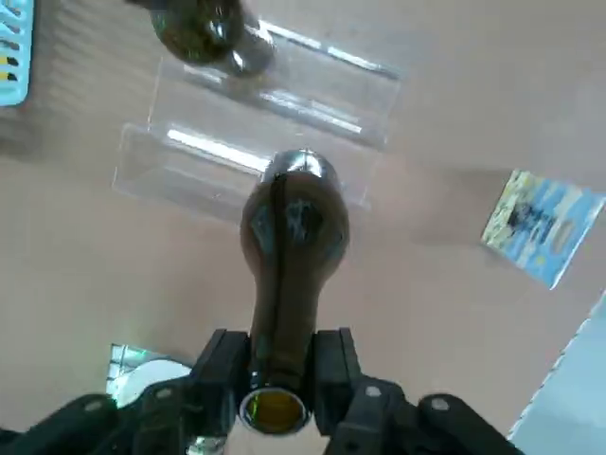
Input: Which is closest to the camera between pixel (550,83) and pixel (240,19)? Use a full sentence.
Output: Comparing pixel (550,83) and pixel (240,19), the smaller distance from the camera belongs to pixel (240,19).
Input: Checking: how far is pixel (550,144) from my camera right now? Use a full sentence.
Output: Pixel (550,144) sits 21.2 inches from the camera.
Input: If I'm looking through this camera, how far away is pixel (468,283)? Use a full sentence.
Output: In camera coordinates, pixel (468,283) has a depth of 24.1 inches.
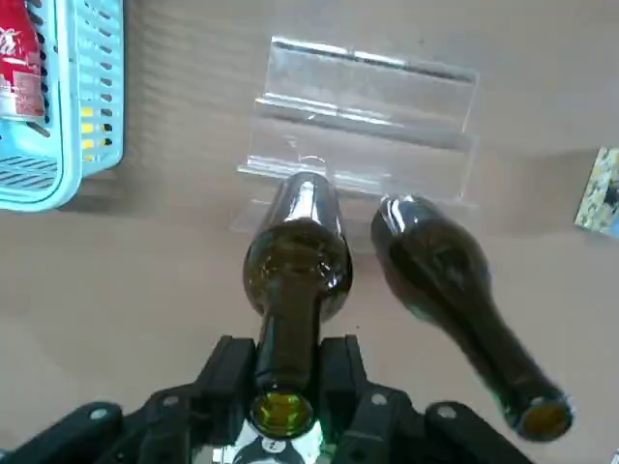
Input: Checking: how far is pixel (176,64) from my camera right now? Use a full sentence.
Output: Pixel (176,64) sits 21.0 inches from the camera.
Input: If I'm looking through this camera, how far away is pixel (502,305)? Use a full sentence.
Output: In camera coordinates, pixel (502,305) has a depth of 24.9 inches.
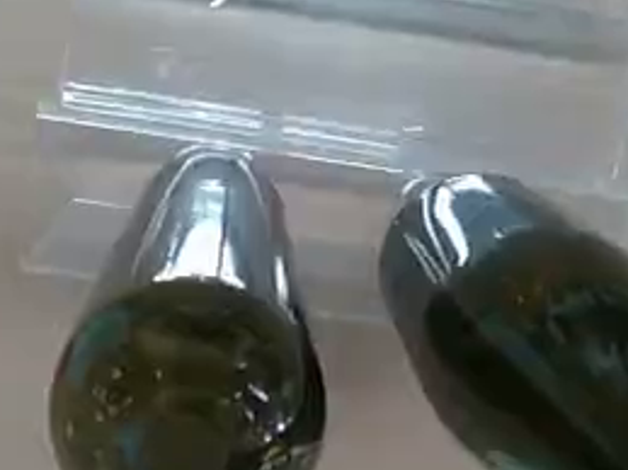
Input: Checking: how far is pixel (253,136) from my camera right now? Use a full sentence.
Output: Pixel (253,136) sits 22.5 inches from the camera.
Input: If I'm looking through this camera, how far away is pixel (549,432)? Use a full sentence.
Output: In camera coordinates, pixel (549,432) has a depth of 10.2 inches.
